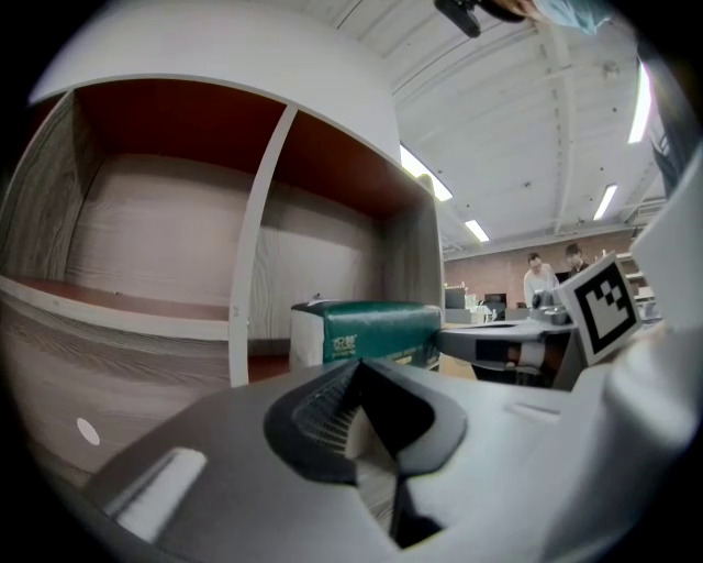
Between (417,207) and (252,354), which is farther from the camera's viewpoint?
(417,207)

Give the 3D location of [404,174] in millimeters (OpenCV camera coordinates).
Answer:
(75, -154, 216)

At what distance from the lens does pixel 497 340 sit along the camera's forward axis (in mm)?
105

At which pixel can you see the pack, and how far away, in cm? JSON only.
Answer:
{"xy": [368, 331], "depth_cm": 12.1}

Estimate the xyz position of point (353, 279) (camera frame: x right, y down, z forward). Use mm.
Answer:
(-2, 3, 304)

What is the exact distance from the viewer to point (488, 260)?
3660 mm

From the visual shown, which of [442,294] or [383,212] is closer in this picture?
[442,294]

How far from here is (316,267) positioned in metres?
0.27

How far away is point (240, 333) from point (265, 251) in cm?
16.2

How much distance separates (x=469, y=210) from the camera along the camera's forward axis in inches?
104.22

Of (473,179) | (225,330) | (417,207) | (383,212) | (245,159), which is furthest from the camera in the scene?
(473,179)

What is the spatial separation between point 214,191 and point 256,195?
0.557 ft

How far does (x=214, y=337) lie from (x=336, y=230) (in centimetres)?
25.5

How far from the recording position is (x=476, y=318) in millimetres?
1816

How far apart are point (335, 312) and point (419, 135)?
217.7 centimetres

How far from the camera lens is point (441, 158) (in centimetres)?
168.3

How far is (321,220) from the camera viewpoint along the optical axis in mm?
279

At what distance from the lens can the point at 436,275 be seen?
24.4 centimetres
